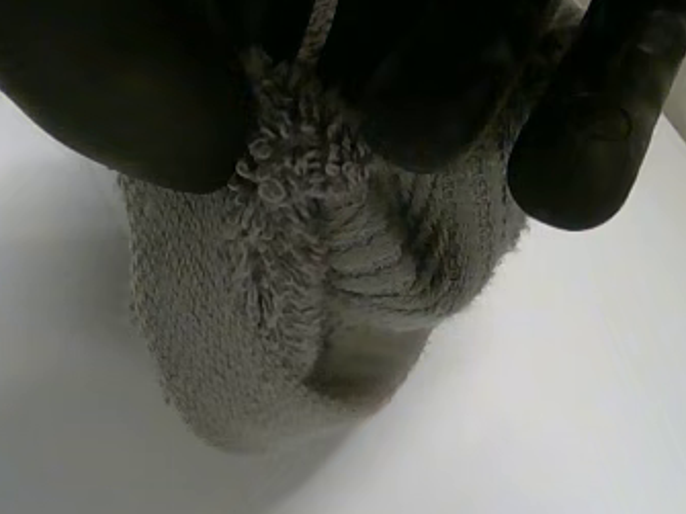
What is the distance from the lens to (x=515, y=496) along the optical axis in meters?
0.248

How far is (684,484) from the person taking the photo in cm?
30.9

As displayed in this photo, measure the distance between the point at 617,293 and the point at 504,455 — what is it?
144 millimetres

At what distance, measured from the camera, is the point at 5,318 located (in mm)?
185

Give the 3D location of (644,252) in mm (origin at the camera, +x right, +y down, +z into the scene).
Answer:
(157, -2, 425)

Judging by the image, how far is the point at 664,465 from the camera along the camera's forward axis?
0.308 meters

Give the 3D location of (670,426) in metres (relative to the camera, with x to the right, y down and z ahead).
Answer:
(0.131, 0.068, 0.328)

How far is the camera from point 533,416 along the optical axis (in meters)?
0.276

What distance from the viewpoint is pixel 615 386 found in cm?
31.8

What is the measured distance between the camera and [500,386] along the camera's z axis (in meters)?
0.275

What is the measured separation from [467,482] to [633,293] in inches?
7.11

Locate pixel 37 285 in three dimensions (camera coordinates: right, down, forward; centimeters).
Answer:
(-7.4, 0.7, 19.5)

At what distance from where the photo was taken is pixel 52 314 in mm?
193

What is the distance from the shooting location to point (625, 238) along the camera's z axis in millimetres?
422
